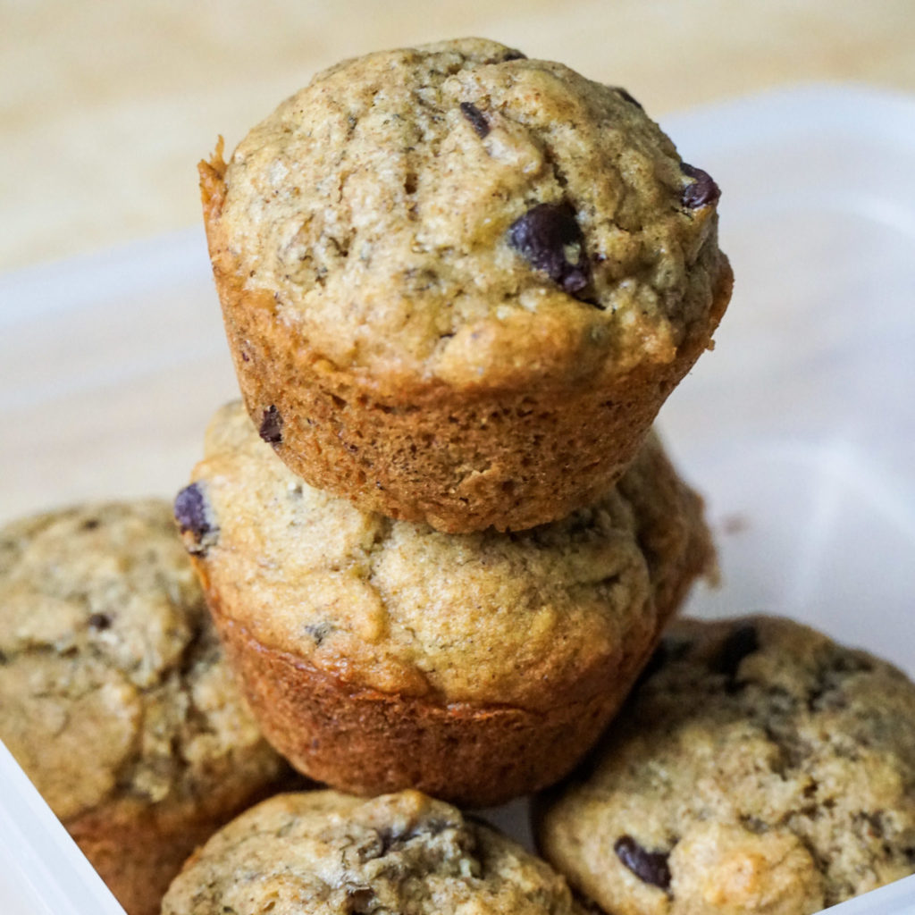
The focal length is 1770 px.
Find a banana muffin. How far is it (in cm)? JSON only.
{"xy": [431, 619], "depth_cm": 18.3}
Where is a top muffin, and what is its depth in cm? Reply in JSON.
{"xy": [457, 266], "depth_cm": 16.2}
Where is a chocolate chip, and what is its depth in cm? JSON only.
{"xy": [553, 244], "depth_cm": 16.2}
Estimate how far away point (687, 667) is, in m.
0.219
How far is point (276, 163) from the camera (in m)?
0.173
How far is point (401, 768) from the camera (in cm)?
19.6
